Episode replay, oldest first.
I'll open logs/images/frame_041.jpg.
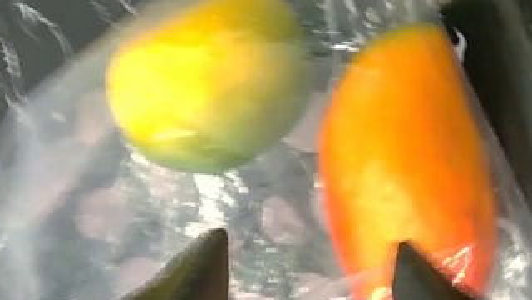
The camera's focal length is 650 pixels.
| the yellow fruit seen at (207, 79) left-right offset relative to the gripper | left by 32 mm |
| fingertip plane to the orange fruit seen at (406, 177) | 44 mm |
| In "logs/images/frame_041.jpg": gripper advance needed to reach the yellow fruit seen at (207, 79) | 77 mm |
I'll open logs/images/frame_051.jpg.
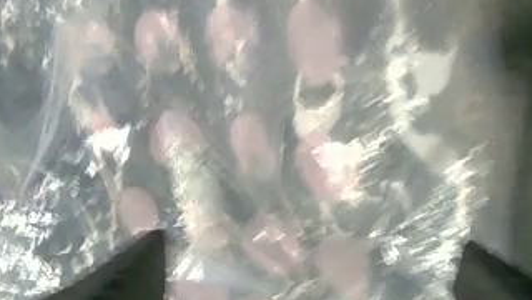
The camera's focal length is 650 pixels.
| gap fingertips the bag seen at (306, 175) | 91 mm |
